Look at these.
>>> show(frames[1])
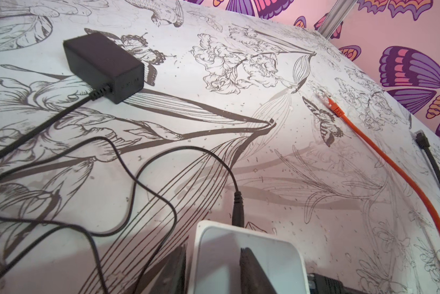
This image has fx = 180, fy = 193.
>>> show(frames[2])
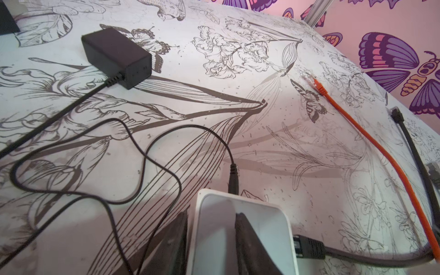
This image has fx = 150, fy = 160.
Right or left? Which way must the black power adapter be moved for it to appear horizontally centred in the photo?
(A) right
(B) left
(A) right
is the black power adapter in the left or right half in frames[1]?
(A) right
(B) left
(B) left
